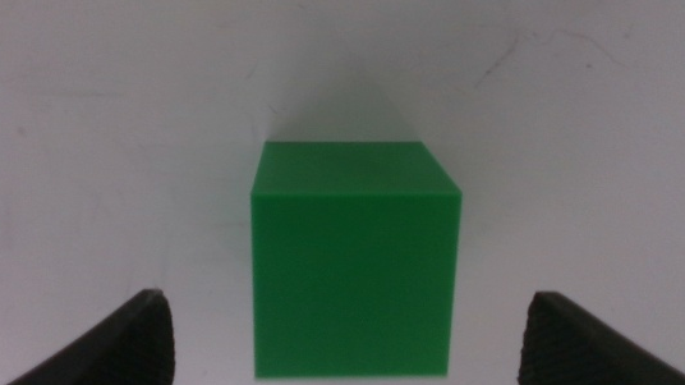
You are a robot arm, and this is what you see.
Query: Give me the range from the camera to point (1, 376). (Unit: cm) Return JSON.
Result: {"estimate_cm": 19.6}
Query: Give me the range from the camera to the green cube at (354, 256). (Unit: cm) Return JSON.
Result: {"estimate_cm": 13.7}
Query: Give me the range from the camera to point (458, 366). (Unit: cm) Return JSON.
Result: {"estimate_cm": 21.0}
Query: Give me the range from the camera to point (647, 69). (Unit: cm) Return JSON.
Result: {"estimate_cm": 18.0}
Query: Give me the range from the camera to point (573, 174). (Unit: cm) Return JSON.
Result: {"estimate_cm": 18.9}
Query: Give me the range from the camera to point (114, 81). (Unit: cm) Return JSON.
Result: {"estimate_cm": 16.8}
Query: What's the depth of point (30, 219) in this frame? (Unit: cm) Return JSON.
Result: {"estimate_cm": 17.9}
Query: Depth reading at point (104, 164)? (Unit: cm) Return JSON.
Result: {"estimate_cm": 17.6}
